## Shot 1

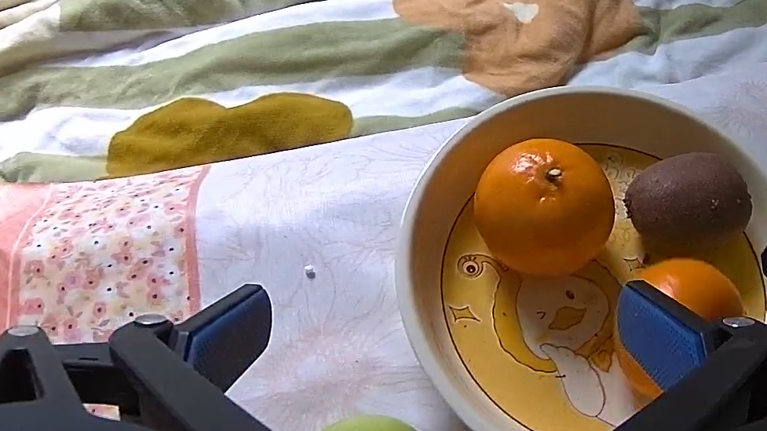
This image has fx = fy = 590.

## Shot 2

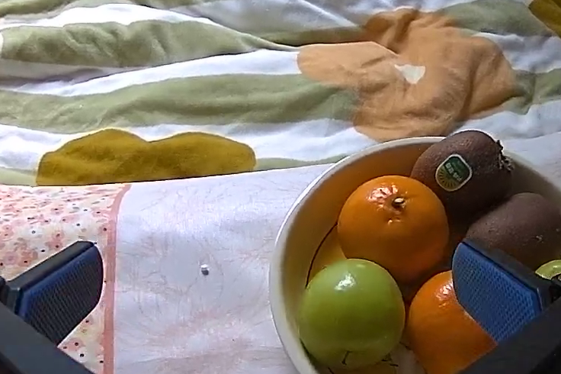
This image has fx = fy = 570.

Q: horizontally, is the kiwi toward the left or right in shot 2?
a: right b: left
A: a
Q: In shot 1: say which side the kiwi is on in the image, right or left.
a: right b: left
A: a
